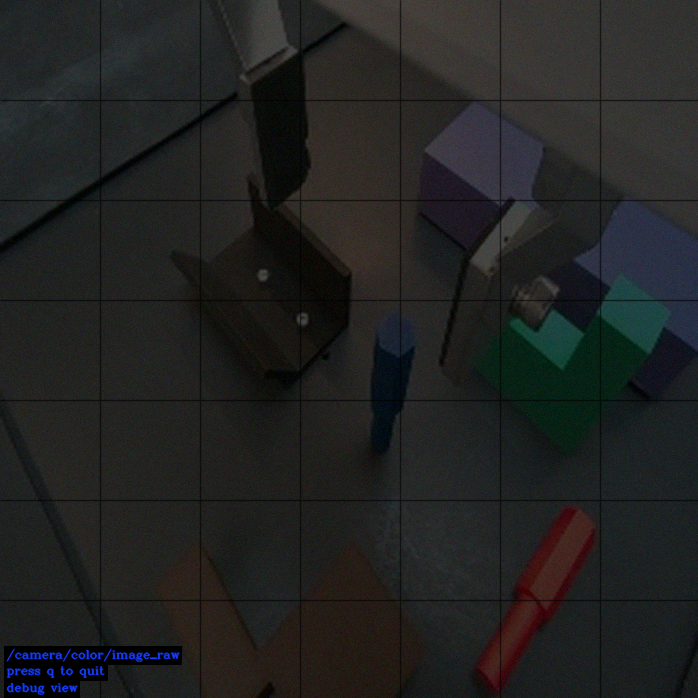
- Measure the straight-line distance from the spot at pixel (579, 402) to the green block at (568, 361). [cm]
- Approximately 2.4 centimeters.
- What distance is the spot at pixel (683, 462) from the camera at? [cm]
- Approximately 30.2 centimeters.
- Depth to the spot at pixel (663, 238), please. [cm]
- Approximately 32.2 centimeters.
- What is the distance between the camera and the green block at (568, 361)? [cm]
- Approximately 26.6 centimeters.
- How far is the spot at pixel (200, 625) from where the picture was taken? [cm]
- Approximately 22.9 centimeters.
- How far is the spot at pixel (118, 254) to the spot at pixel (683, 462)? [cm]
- Approximately 47.4 centimeters.
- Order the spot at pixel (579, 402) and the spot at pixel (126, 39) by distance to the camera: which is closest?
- The spot at pixel (579, 402).
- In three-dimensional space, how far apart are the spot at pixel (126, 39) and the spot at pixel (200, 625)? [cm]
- Approximately 43.3 centimeters.
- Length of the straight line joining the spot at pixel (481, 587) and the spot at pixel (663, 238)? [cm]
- Approximately 24.3 centimeters.
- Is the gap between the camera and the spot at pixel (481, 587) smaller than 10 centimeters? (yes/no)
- No.
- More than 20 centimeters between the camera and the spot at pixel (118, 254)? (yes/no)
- Yes.
